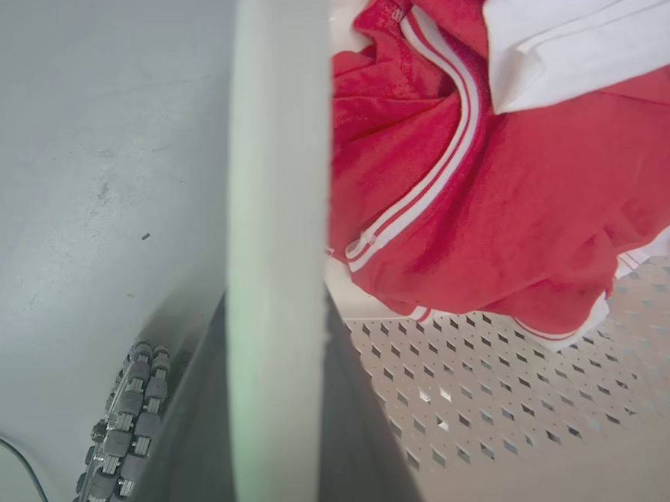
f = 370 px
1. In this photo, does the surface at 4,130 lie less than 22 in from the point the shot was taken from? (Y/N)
Y
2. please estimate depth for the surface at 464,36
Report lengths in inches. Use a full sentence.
From the lens, the surface at 464,36 is about 7.2 in away.
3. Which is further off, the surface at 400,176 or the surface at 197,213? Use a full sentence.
Of the surface at 400,176 and the surface at 197,213, the camera is farther from the surface at 197,213.
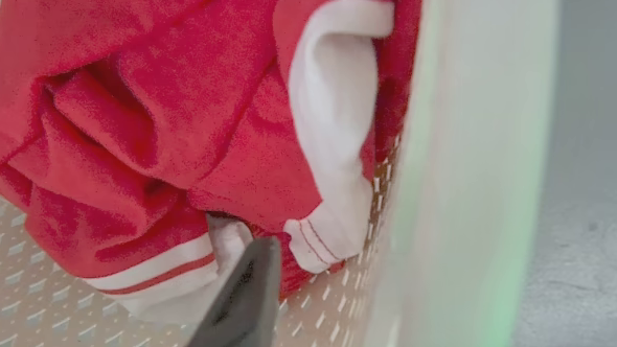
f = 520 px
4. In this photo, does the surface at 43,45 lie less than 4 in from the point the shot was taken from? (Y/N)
N
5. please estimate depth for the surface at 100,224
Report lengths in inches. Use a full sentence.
From the lens, the surface at 100,224 is about 8.1 in away.
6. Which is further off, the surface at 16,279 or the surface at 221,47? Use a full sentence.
Of the surface at 16,279 and the surface at 221,47, the camera is farther from the surface at 16,279.
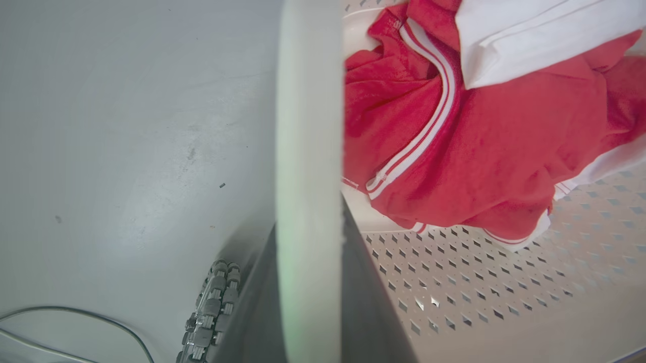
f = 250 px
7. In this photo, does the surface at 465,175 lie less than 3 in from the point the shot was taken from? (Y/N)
N
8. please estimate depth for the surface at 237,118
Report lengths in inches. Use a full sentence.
From the lens, the surface at 237,118 is about 11.5 in away.
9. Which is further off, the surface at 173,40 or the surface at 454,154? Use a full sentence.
Of the surface at 173,40 and the surface at 454,154, the camera is farther from the surface at 173,40.
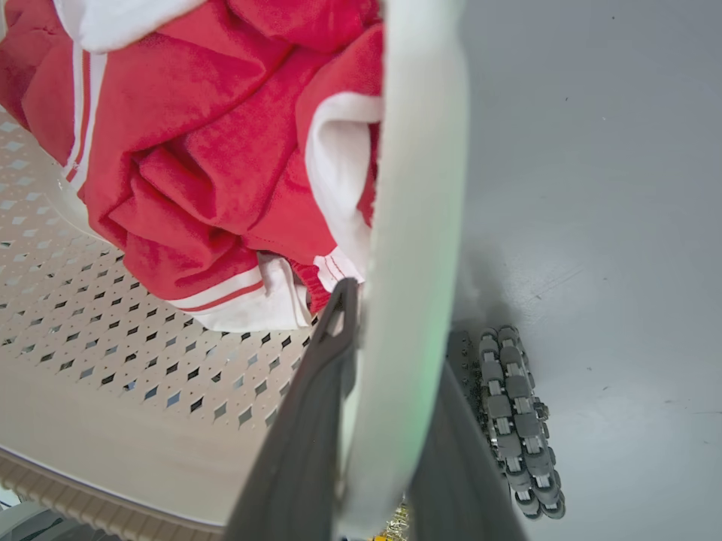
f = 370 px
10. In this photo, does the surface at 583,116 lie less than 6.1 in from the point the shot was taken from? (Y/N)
N
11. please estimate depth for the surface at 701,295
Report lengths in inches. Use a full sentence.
From the lens, the surface at 701,295 is about 14.4 in away.
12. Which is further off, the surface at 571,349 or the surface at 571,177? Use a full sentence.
Of the surface at 571,349 and the surface at 571,177, the camera is farther from the surface at 571,349.
